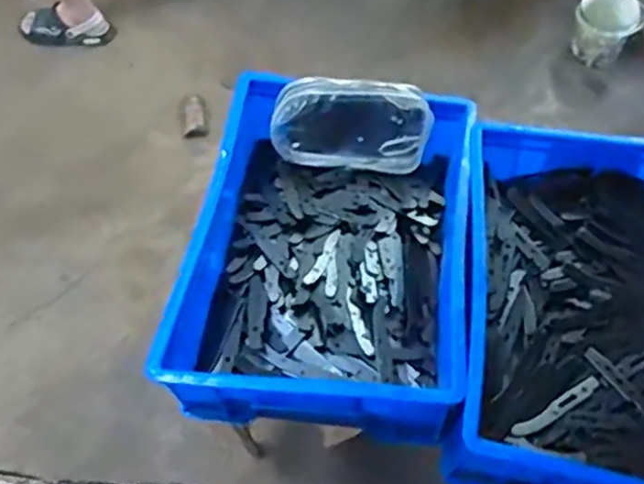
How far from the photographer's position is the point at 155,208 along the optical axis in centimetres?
166.1

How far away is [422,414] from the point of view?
59.7cm

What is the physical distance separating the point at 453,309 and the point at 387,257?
0.129m

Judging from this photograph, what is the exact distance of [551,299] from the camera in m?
0.738

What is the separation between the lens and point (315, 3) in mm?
2162

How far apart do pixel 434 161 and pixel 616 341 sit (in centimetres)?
30.5

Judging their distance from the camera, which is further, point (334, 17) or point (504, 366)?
point (334, 17)

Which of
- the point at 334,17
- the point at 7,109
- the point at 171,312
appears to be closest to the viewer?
the point at 171,312

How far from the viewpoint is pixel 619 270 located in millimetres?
743

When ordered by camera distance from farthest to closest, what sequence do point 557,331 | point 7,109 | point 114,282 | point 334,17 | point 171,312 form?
point 334,17 > point 7,109 > point 114,282 > point 557,331 > point 171,312

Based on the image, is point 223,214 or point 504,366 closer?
point 504,366

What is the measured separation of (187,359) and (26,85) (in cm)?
147.9

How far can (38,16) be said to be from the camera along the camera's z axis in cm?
191.4

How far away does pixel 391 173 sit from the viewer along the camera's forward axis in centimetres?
84.1

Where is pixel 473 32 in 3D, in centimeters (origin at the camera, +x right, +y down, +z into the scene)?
(49.5, -68.4, 209.2)

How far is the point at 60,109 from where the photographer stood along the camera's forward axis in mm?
1828

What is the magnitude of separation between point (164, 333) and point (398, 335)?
0.254 meters

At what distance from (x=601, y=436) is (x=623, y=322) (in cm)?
13.7

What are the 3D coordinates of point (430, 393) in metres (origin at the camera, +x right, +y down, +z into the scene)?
(0.101, 0.141, 0.602)

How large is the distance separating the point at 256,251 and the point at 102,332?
89.6cm

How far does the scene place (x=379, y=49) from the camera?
2176 millimetres

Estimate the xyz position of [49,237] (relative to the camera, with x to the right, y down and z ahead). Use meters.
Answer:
(-0.675, -0.011, 1.633)

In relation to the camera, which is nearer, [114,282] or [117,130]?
[114,282]
